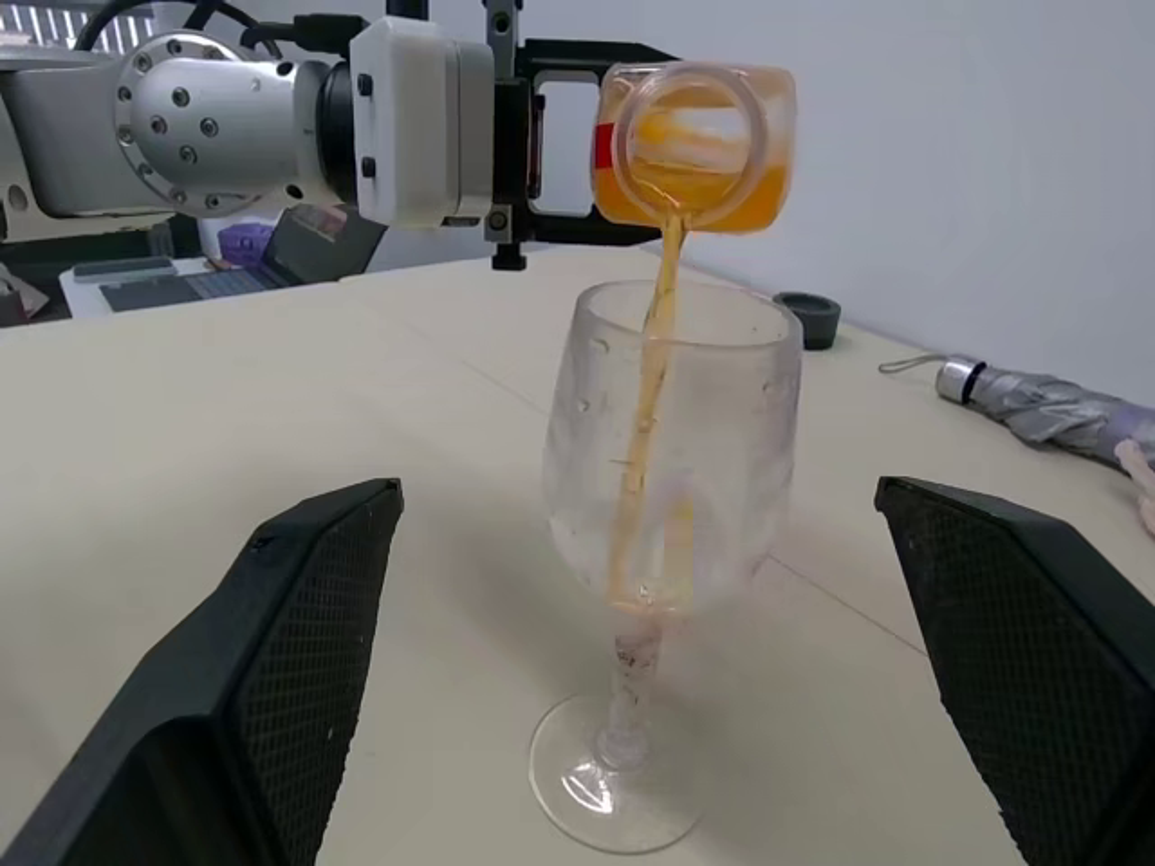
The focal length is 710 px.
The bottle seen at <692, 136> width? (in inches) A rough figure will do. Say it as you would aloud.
Two inches.
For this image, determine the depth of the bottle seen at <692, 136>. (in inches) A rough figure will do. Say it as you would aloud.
Seven inches.
